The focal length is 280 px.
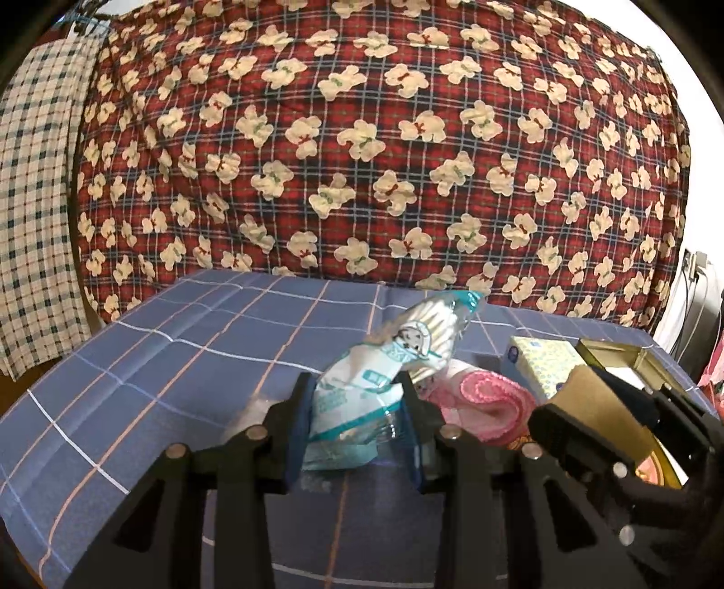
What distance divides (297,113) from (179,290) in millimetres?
362

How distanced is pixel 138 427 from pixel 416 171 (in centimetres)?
48.5

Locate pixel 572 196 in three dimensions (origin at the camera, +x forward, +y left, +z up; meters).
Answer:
(0.382, -0.428, 0.222)

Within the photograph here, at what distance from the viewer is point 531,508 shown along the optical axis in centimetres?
4.3

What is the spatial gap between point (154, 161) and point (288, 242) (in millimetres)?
395

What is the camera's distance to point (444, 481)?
0.064m

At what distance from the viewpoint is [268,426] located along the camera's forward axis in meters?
0.082

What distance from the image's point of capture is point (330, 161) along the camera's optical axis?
40.0 cm

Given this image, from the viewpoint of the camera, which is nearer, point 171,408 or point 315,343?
point 171,408

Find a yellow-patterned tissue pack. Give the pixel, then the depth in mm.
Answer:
(543, 365), 214 mm

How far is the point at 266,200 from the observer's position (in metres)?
0.439

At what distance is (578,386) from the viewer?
0.083 m

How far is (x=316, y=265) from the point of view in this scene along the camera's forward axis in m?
0.501

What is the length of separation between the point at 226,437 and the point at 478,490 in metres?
0.188

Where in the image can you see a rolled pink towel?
(493, 403)

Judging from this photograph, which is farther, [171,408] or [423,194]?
[423,194]

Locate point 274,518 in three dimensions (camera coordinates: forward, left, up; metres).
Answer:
(0.129, 0.048, -0.127)

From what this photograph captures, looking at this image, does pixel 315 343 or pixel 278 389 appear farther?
pixel 315 343

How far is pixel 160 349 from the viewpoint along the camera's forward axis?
0.259 meters
